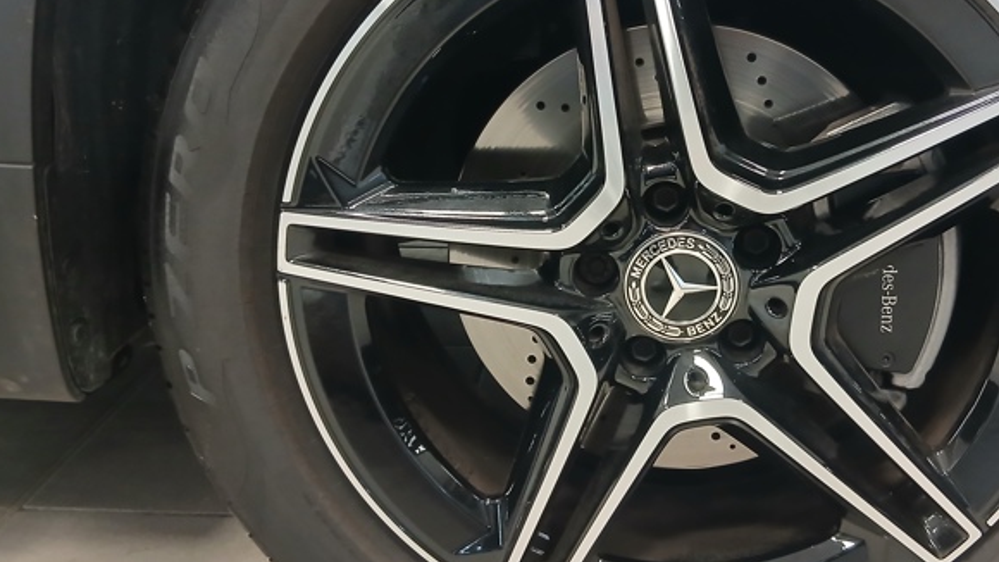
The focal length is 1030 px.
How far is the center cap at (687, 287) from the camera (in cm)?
68.6
